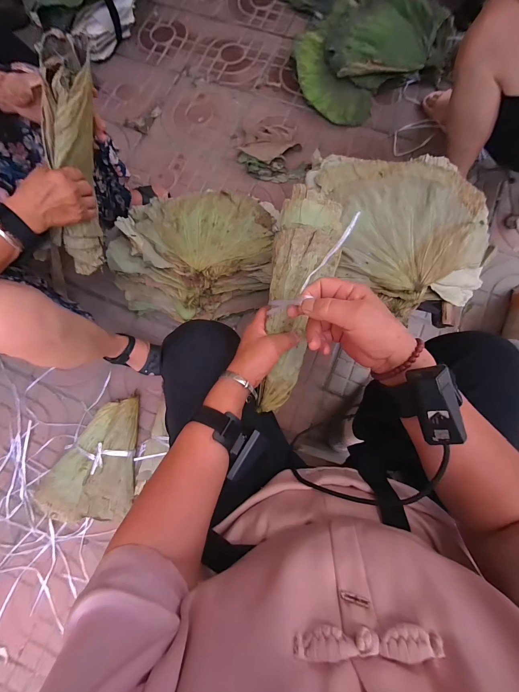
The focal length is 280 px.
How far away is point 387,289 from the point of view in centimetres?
50.6

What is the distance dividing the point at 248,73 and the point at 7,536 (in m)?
1.775

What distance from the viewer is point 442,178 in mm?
555

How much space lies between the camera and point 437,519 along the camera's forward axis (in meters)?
0.329

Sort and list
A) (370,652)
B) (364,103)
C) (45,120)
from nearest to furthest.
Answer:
(370,652) → (45,120) → (364,103)

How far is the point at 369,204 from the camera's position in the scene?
547 mm

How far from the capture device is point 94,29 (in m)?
1.038

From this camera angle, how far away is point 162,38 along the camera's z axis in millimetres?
1188

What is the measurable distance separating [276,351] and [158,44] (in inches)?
61.12

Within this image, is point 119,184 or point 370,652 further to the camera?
point 119,184

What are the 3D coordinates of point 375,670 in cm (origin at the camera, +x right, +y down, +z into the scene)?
(6.7, 18.7, 16.4)

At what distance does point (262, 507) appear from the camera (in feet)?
1.107

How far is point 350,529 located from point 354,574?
37mm

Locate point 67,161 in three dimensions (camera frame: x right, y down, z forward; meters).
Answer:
(-0.311, -0.298, 0.461)

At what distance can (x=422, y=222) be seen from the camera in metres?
0.538

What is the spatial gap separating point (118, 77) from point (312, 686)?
1.705 meters

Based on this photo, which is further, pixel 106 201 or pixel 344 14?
pixel 344 14

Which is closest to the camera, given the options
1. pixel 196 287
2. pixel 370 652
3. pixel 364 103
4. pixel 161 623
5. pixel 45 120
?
pixel 370 652

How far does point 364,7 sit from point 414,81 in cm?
33.9

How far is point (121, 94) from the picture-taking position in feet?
3.657

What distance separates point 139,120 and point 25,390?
105.7 cm

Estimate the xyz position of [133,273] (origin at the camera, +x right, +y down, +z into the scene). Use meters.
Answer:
(-0.359, -0.205, 0.810)

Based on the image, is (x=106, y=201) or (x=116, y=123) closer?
(x=106, y=201)
